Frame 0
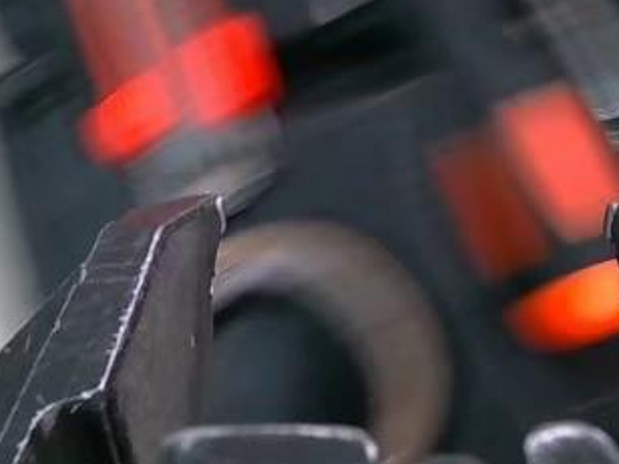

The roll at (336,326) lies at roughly 137mm from the camera.
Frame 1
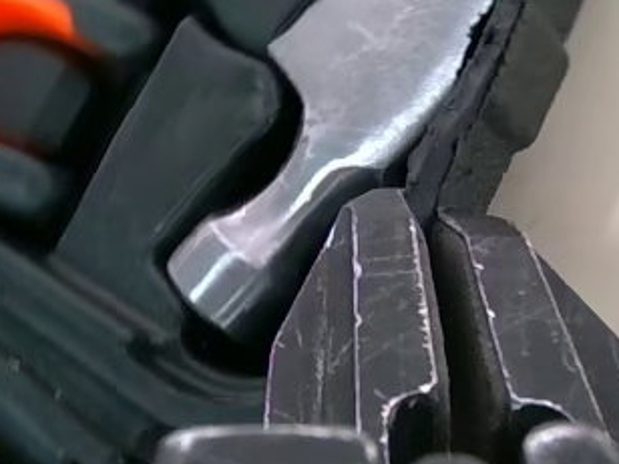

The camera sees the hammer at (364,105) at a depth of 114mm.
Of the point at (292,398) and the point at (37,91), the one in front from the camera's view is the point at (292,398).
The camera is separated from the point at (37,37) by 171mm.
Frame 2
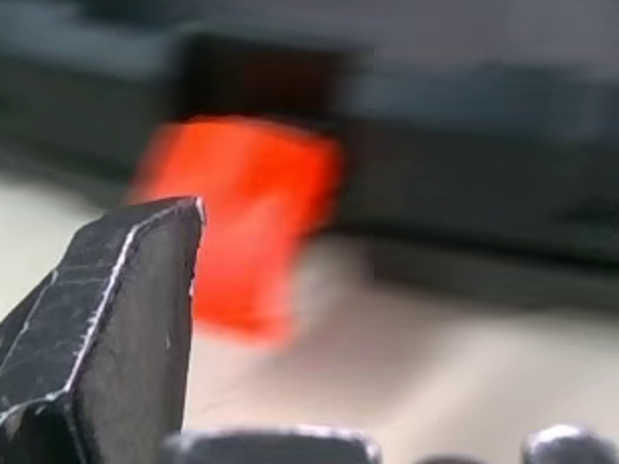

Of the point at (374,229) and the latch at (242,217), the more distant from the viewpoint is the point at (374,229).
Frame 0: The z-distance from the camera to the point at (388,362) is 133mm.
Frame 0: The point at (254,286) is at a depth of 142mm.
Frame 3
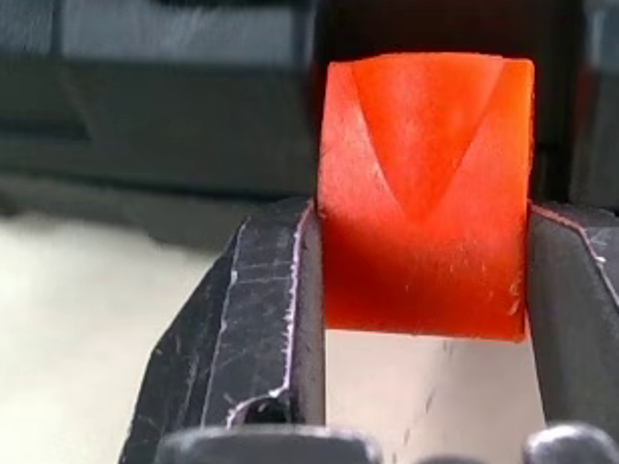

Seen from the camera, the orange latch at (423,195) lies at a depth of 100mm.
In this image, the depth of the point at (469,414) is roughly 129mm.
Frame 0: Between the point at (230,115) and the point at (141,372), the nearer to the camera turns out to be the point at (141,372).
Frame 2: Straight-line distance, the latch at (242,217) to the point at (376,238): 37mm.
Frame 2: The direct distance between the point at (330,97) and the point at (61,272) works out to 81mm.
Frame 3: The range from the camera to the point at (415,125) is 100mm.
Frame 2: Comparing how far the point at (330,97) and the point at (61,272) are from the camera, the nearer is the point at (61,272).
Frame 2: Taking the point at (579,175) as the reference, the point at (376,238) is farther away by 27mm.
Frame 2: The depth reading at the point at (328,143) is 148mm.
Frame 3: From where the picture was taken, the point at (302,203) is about 99mm away.
